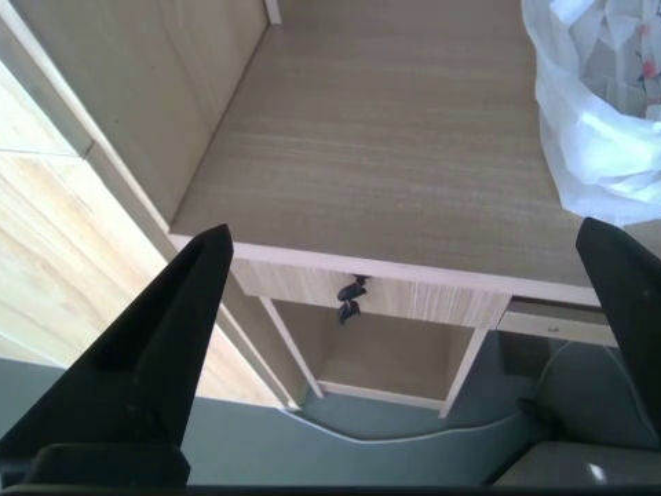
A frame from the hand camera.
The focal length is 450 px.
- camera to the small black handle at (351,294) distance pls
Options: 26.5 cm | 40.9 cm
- 40.9 cm
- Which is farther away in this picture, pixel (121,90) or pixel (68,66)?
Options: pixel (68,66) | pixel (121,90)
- pixel (121,90)
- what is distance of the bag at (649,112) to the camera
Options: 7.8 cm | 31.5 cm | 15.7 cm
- 31.5 cm
